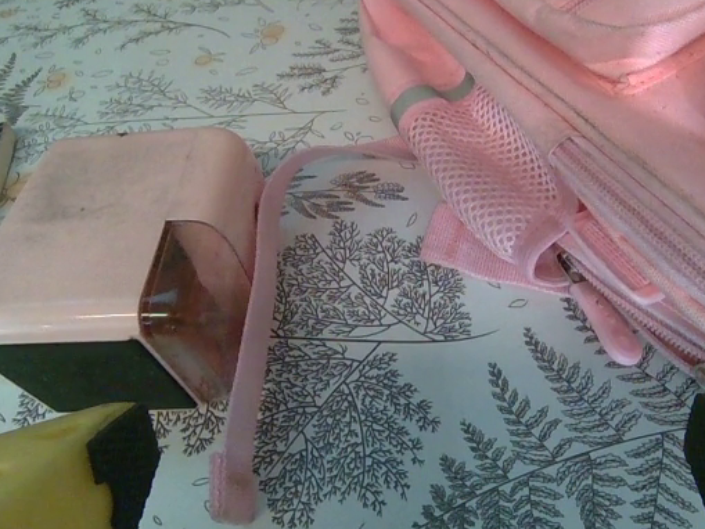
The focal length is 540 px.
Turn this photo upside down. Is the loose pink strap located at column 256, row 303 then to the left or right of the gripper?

Right

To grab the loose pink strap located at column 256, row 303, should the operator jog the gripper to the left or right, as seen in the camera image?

Left

